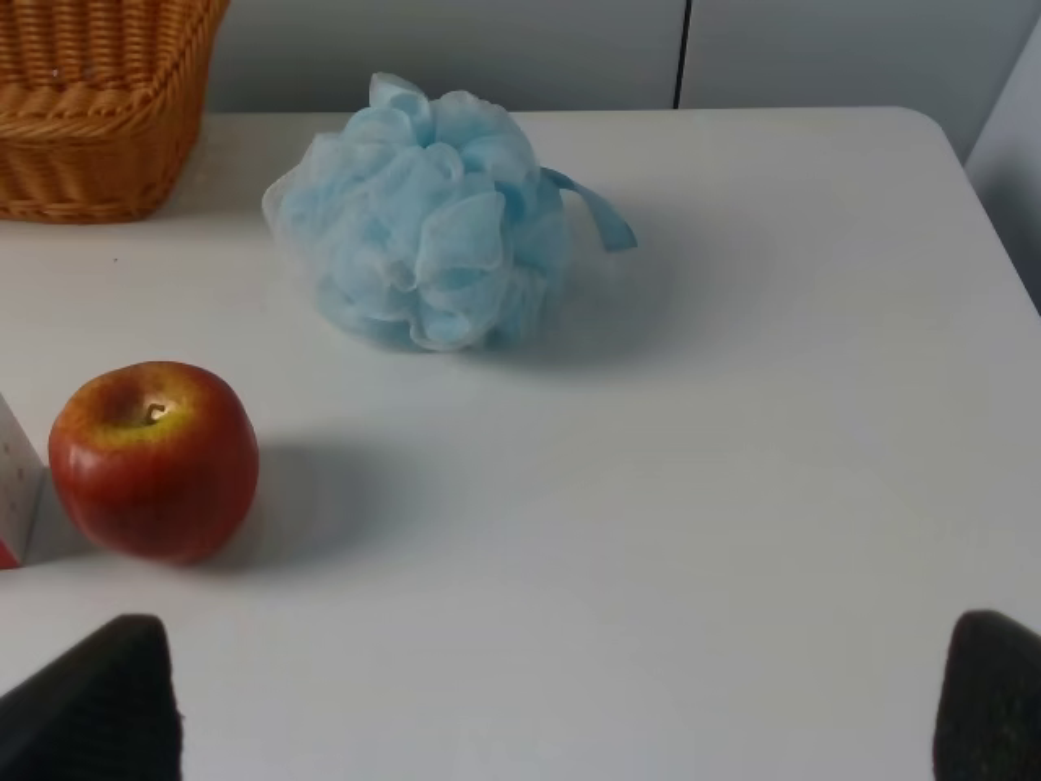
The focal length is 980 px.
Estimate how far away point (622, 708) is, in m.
0.374
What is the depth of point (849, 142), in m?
0.614
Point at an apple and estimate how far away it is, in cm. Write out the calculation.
Pixel: (153, 443)
Endpoints: (129, 554), (177, 363)
Size in the image = sqrt((177 - 129)^2 + (554 - 363)^2) = 197 px
Real size: about 7.7 cm
Depth = focal length * real size / size in the image = 980 * 7.7 / 197 = 38.3 cm
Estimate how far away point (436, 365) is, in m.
0.493
